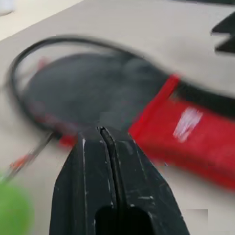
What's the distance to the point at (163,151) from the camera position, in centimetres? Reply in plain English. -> The distance between the lens and the point at (163,151) is 22.7 centimetres.
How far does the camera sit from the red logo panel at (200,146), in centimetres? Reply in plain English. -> The distance between the lens and the red logo panel at (200,146) is 22.8 centimetres.
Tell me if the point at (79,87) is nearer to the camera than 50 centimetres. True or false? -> True.
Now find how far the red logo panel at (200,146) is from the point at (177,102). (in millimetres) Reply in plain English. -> The distance of the point at (177,102) from the red logo panel at (200,146) is about 65 millimetres.
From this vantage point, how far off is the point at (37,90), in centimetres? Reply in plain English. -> The camera sees the point at (37,90) at a depth of 28.6 centimetres.
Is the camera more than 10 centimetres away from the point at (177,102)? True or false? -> True.
